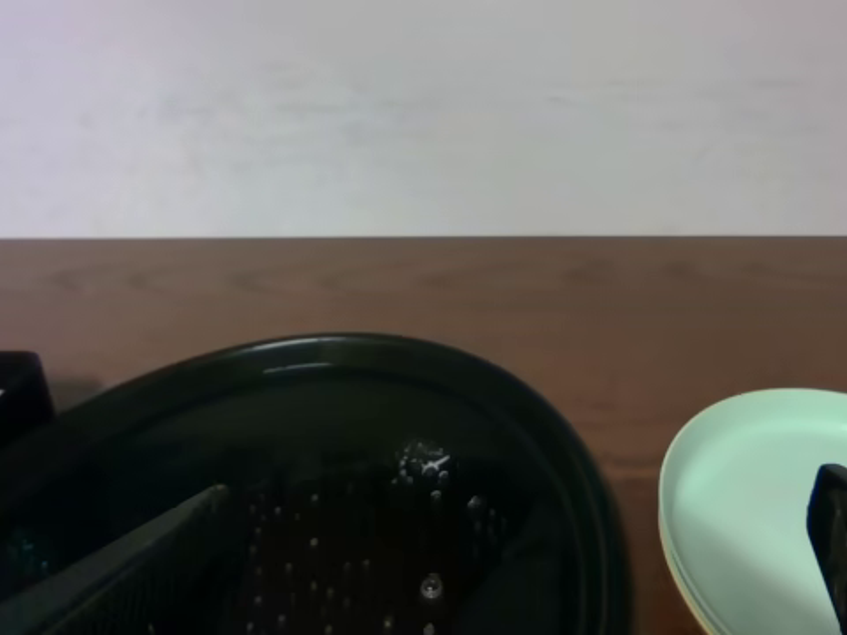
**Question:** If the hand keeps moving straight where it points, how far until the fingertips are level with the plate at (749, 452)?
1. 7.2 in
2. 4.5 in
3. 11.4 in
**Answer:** 1. 7.2 in

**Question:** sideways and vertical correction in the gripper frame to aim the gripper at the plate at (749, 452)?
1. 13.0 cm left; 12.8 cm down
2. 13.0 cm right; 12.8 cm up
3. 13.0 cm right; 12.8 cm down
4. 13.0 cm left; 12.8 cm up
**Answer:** 3. 13.0 cm right; 12.8 cm down

